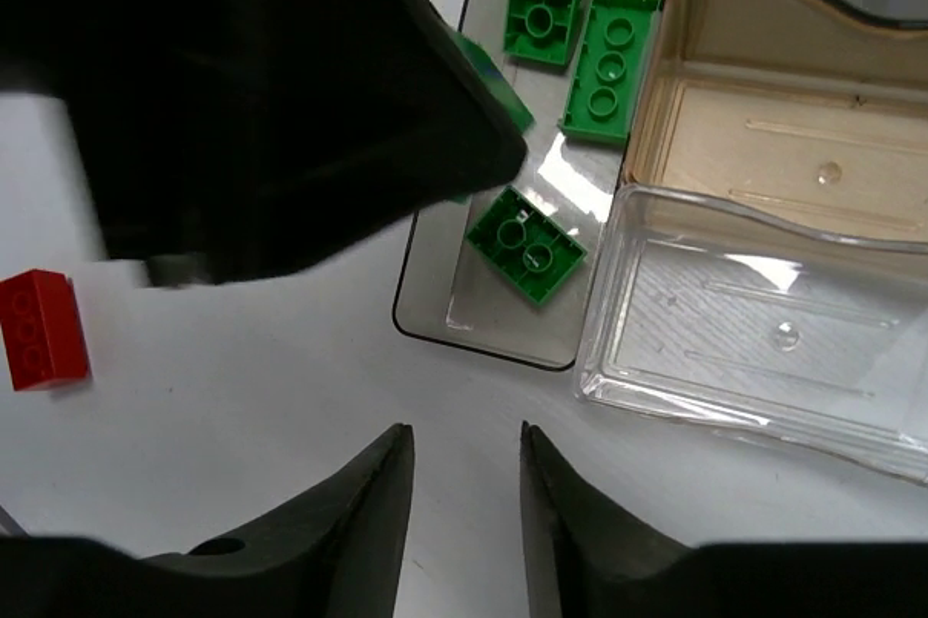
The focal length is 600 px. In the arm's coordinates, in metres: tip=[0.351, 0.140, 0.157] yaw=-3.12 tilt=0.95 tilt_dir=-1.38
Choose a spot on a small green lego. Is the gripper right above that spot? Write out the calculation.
Small green lego: at (540, 22)
Going straight down, the gripper lands at: (545, 421)
Gap right in the picture: about 0.000 m
Gap up in the picture: about 0.187 m
Picture right, in the arm's axes = (cos(yaw), sin(yaw)) = (cos(-3.12), sin(-3.12)) = (-1.000, -0.022)
Picture up, in the arm's axes = (-sin(yaw), cos(yaw)) = (0.022, -1.000)
Move = gap right * picture right + gap up * picture up = 0.000 * (-1.000, -0.022) + 0.187 * (0.022, -1.000) = (0.004, -0.187) m
New position = tip + move = (0.351, 0.140) + (0.004, -0.187) = (0.355, -0.047) m
Distance to move = sqrt(0.004^2 + (-0.187)^2) = 0.187 m
Lined up (within 0.02 m)? 0.187 >= 0.02, so no
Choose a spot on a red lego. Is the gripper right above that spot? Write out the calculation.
Red lego: at (39, 310)
Going straight down, the gripper lands at: (545, 421)
Gap right in the picture: about -0.283 m
Gap up in the picture: about 0.058 m
Picture right, in the arm's axes = (cos(yaw), sin(yaw)) = (cos(-3.12), sin(-3.12)) = (-1.000, -0.022)
Picture up, in the arm's axes = (-sin(yaw), cos(yaw)) = (0.022, -1.000)
Move = gap right * picture right + gap up * picture up = -0.283 * (-1.000, -0.022) + 0.058 * (0.022, -1.000) = (0.284, -0.052) m
New position = tip + move = (0.351, 0.140) + (0.284, -0.052) = (0.635, 0.088) m
Distance to move = sqrt(0.284^2 + (-0.052)^2) = 0.289 m
Lined up (within 0.02 m)? 0.289 >= 0.02, so no
